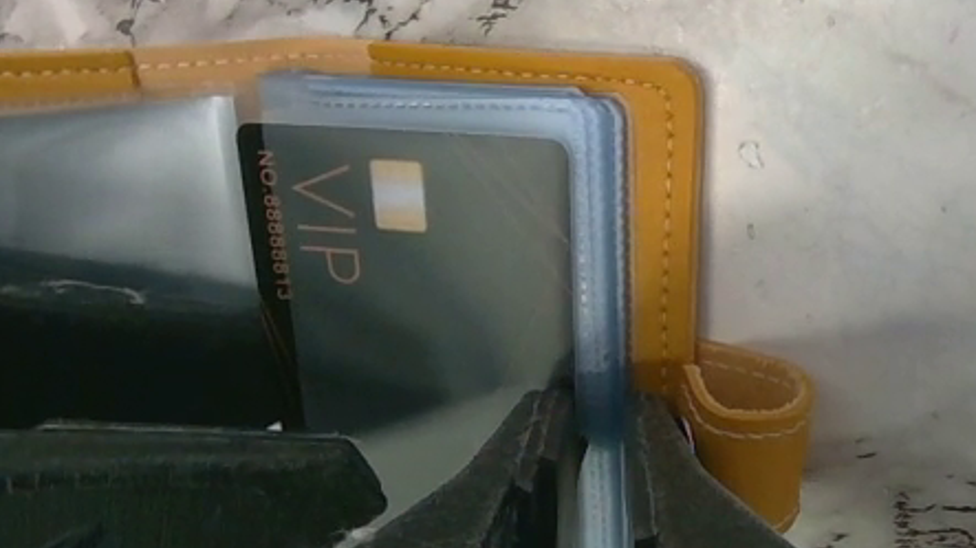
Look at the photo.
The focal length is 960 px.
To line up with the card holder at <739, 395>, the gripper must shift right.
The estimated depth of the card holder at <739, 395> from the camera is 14 centimeters.
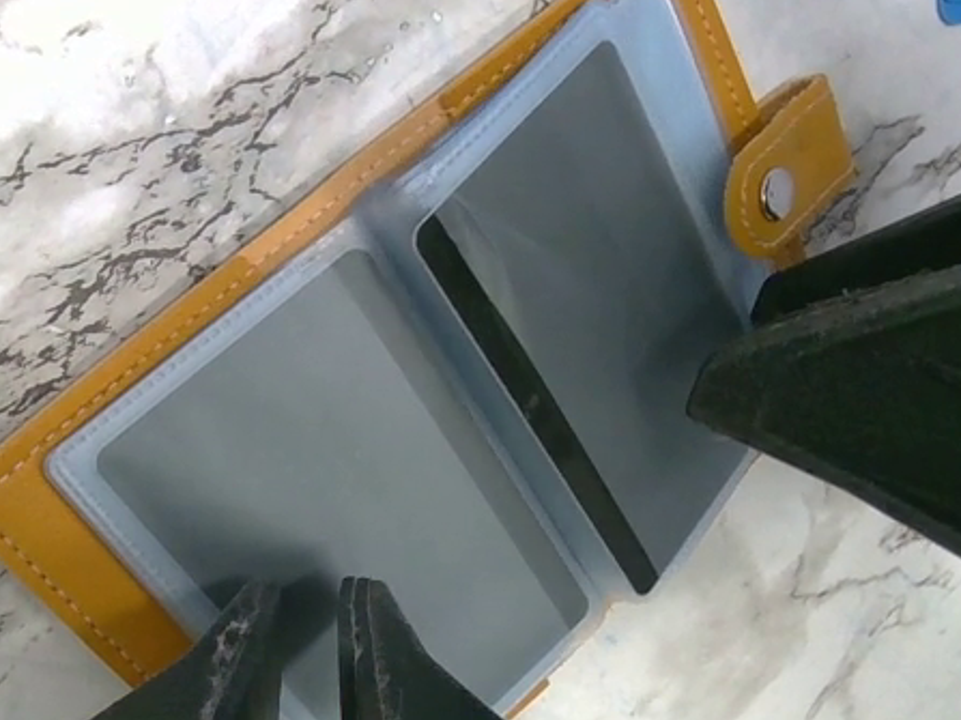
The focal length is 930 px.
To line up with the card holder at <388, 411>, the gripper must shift right.
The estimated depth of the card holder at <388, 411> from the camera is 15 centimeters.
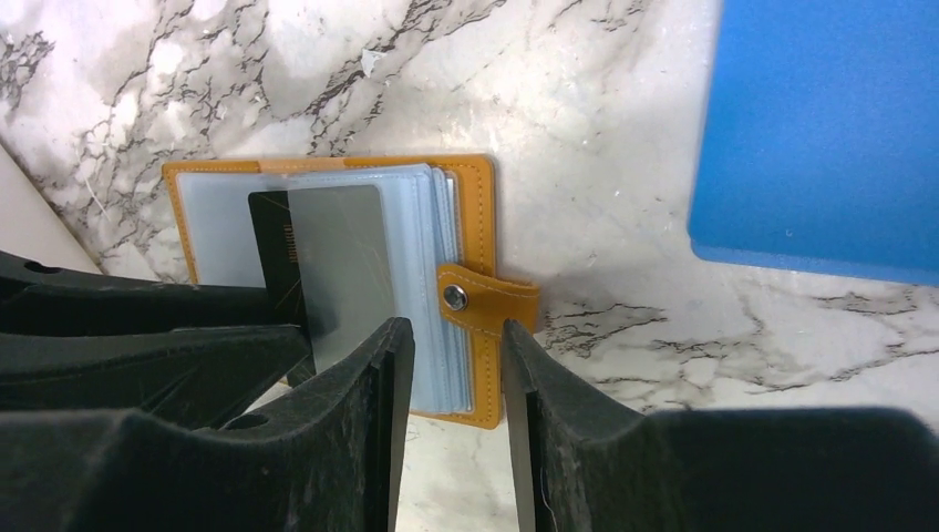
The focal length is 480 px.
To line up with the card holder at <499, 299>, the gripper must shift right.
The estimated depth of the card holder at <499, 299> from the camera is 16 centimeters.
